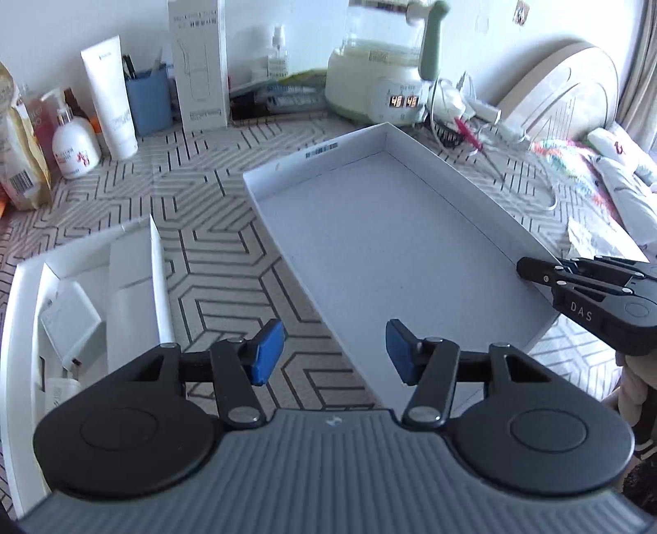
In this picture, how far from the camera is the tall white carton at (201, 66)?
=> 345 millimeters
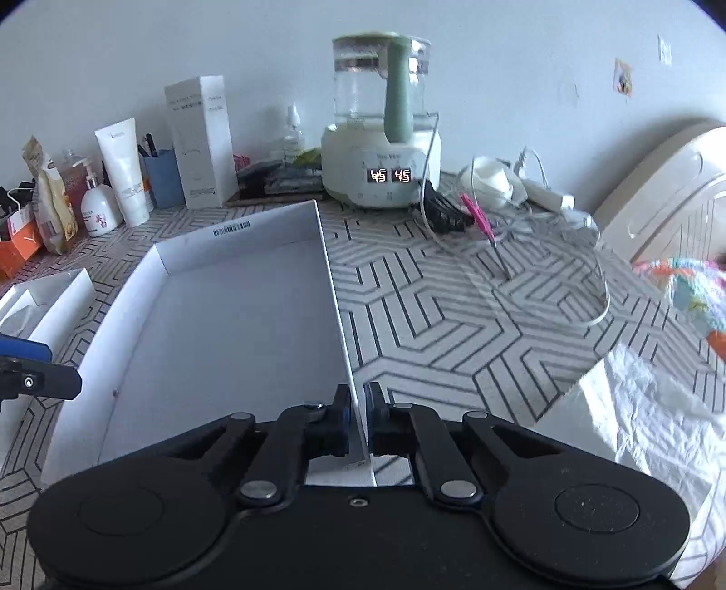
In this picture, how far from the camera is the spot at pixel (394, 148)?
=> 365 millimeters
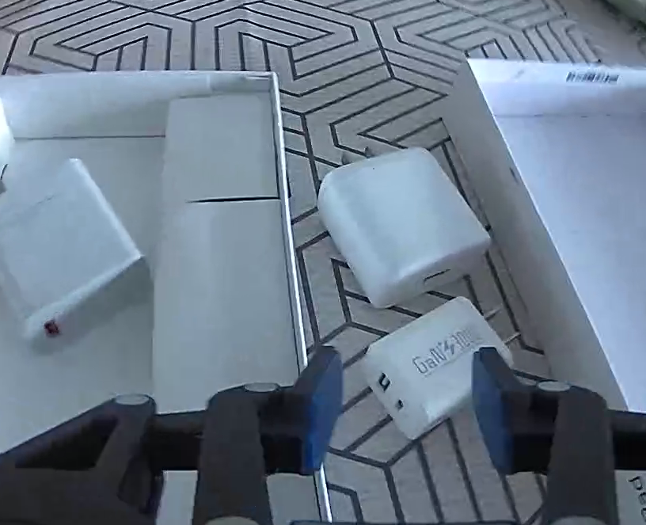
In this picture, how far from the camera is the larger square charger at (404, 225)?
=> 230 millimeters
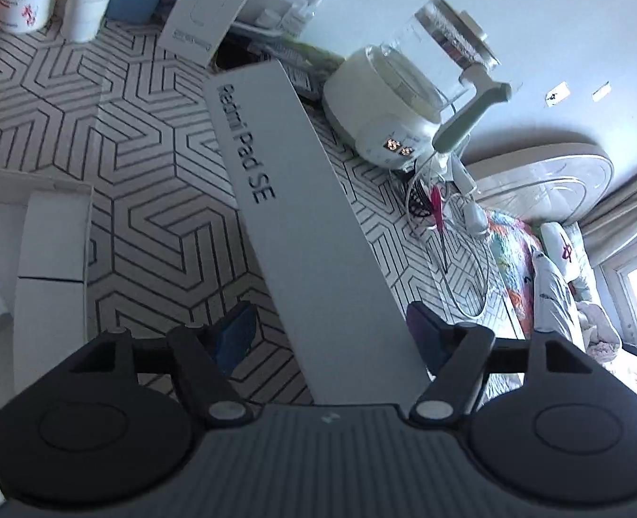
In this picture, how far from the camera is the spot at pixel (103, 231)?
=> 231 millimeters
